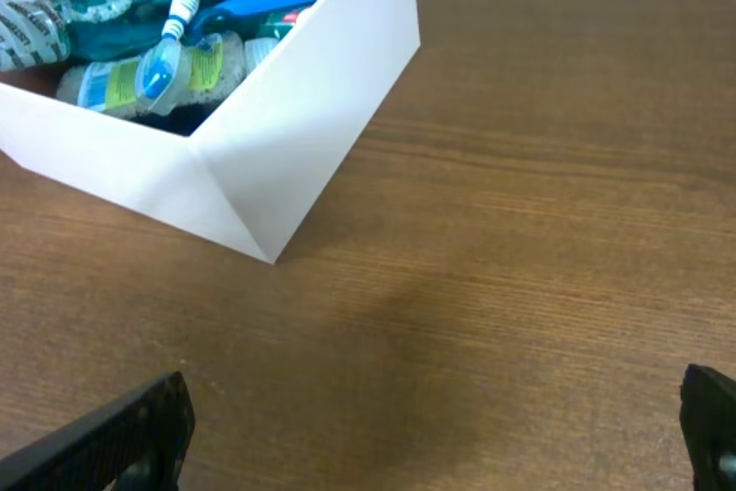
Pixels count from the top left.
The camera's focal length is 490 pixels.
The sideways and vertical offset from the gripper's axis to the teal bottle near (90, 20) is 17.9 cm to the left and 6.2 cm up.
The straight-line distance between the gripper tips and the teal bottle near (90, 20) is 27.9 cm.
